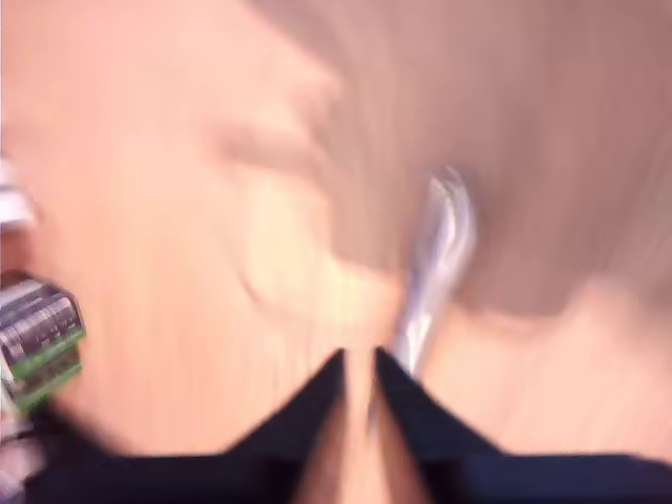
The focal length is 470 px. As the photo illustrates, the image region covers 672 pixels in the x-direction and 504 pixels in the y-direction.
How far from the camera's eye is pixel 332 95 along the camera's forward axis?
0.150 meters

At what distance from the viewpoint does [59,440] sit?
395 mm

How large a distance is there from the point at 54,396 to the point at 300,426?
1.260ft

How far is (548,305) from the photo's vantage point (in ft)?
0.501

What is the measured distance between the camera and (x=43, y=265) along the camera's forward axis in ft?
0.962

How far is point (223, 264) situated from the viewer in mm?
215

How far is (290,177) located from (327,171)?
0.016 meters

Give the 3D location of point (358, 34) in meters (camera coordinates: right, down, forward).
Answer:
(0.003, -0.065, 0.136)

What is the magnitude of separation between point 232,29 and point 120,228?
5.05 inches

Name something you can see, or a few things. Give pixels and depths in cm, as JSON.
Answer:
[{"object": "silvery pointer", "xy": [436, 264], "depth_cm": 16.3}]

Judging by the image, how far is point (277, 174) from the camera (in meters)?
0.176

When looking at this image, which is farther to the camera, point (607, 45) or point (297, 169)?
point (297, 169)

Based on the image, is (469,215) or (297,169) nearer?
(469,215)

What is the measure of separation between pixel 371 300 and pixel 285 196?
5.2 cm

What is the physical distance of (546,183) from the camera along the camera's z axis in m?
0.134

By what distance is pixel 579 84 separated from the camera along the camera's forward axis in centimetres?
11.8

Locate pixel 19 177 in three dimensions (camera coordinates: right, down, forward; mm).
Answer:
(-178, -46, 259)

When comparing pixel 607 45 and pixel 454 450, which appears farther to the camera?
pixel 607 45
